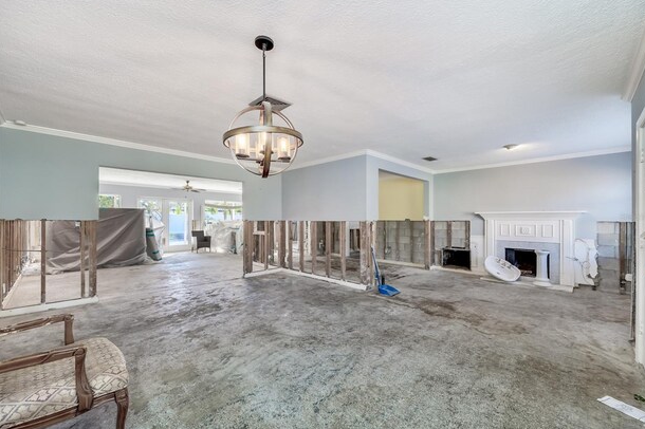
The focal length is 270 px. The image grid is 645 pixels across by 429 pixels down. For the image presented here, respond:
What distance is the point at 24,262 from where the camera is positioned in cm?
610

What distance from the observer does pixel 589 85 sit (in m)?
2.76

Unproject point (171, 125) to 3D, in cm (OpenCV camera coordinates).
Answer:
(-218, -129, 395)

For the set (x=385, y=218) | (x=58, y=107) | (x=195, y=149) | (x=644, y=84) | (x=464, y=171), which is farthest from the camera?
(x=385, y=218)

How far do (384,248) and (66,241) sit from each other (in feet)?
26.8

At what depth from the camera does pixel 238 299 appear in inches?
164

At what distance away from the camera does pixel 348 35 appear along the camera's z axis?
2002 millimetres

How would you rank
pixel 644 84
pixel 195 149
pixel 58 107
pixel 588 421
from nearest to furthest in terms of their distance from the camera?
pixel 588 421
pixel 644 84
pixel 58 107
pixel 195 149

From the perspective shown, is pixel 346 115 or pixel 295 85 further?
pixel 346 115

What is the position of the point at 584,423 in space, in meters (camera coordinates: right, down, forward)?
(1.61, 1.28, 1.69)

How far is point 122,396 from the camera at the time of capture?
1.45 meters

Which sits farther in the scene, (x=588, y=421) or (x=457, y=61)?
(x=457, y=61)

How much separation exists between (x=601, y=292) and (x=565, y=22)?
5155 millimetres

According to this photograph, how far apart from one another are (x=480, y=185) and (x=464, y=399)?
6.11 m

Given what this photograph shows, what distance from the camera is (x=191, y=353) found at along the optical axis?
8.21 feet

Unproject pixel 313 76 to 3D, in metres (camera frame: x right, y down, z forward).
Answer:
(-0.09, -1.30, 2.60)

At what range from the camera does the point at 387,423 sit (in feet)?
5.47

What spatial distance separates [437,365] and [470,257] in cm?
527

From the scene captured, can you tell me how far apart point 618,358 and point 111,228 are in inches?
376

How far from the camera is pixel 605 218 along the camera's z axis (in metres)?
5.27

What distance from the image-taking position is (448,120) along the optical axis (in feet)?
12.5

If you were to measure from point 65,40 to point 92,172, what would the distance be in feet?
10.4

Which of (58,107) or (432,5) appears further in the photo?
(58,107)
